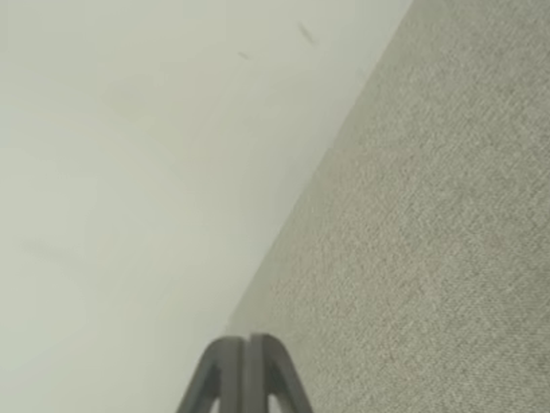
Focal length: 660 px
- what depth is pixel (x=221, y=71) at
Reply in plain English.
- About 529 millimetres from the camera.
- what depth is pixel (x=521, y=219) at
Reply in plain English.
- About 208 millimetres from the camera.
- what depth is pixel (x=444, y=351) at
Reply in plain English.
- About 219 millimetres from the camera.
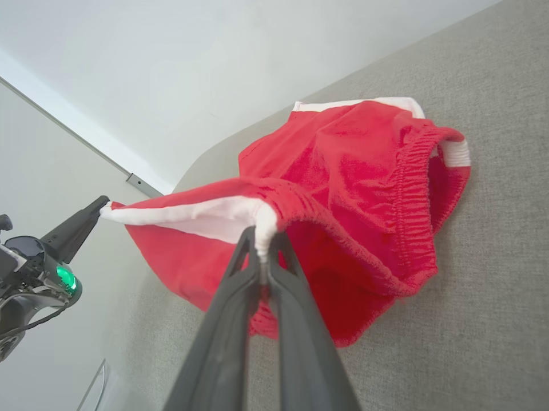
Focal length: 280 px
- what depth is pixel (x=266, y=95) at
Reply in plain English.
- About 684 millimetres from the camera.
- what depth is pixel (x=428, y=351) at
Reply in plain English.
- About 142 millimetres from the camera.
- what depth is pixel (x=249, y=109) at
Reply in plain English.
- About 736 millimetres from the camera.
